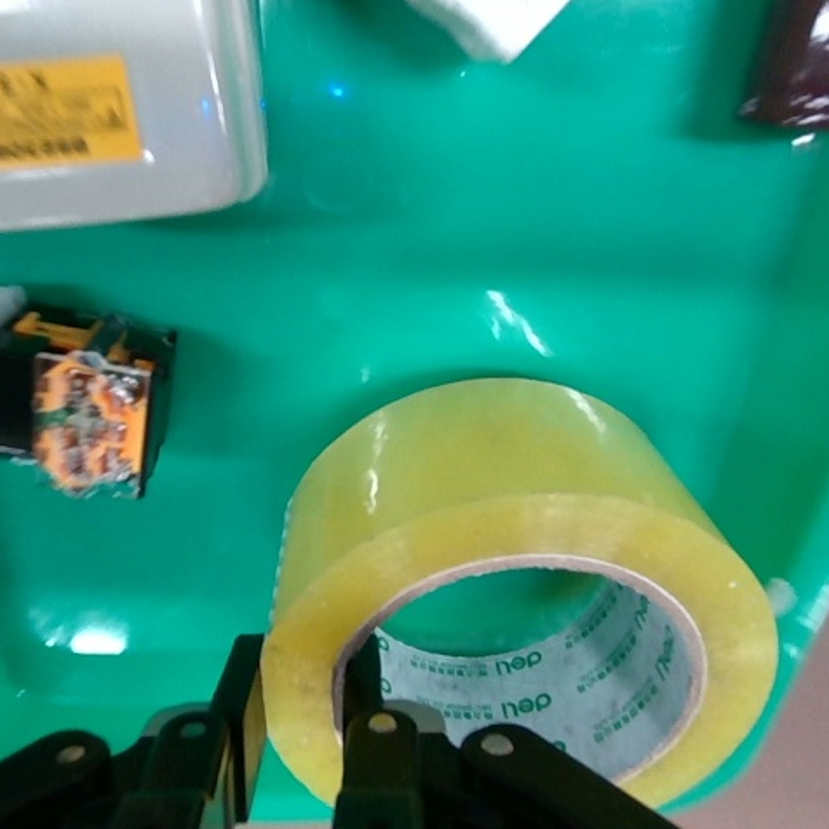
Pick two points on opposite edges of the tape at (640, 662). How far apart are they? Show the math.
Physical size ≈ 10.1 cm
Opposite edges: (277, 588), (764, 595)
Size in pixels = sqrt((764 - 277)^2 + (595 - 588)^2) = 487 px
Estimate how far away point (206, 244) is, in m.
0.157
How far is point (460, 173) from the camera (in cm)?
15.0
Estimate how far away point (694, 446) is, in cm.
18.4
